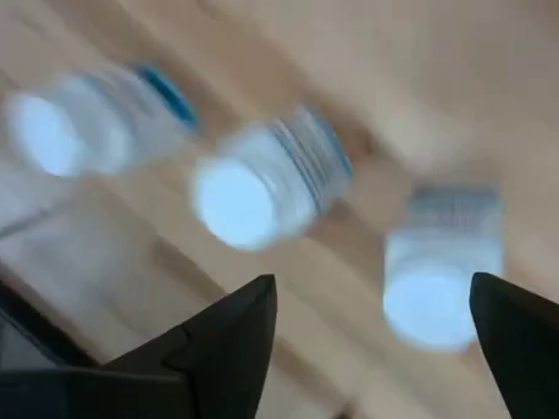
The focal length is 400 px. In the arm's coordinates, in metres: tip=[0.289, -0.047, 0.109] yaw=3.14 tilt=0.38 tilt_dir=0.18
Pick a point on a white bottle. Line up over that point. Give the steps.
White bottle: pixel (446, 242)
Where the gripper would land: (439, 174)
Gap right in the image: about 0.013 m
Gap up in the image: about -0.009 m
Image right, in the arm's axes = (cos(yaw), sin(yaw)) = (cos(3.14), sin(3.14)) = (-1.000, 0.002)
Image up, in the arm's axes = (-sin(yaw), cos(yaw)) = (-0.002, -1.000)
Move = gap right * image right + gap up * image up = 0.013 * (-1.000, 0.002) + (-0.009) * (-0.002, -1.000) = (-0.013, 0.009) m
Goal = tip + move = (0.289, -0.047) + (-0.013, 0.009) = (0.276, -0.038) m
Distance to move = sqrt((-0.013)^2 + 0.009^2) = 0.016 m
Lined up before the move (within 0.02 m)? 0.016 < 0.02, so yes
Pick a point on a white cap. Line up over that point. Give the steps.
White cap: pixel (426, 291)
Where the gripper would land: (439, 174)
Gap right in the image: about 0.009 m (as if seen from straight overhead; perspective puts the point's pixel left of the landing spot)
Gap up in the image: about -0.022 m
Image right, in the arm's axes = (cos(yaw), sin(yaw)) = (cos(3.14), sin(3.14)) = (-1.000, 0.002)
Image up, in the arm's axes = (-sin(yaw), cos(yaw)) = (-0.002, -1.000)
Move = gap right * image right + gap up * image up = 0.009 * (-1.000, 0.002) + (-0.022) * (-0.002, -1.000) = (-0.009, 0.022) m
Goal = tip + move = (0.289, -0.047) + (-0.009, 0.022) = (0.280, -0.025) m
Distance to move = sqrt((-0.009)^2 + 0.022^2) = 0.024 m
Lined up before the move (within 0.02 m)? 0.024 >= 0.02, so no
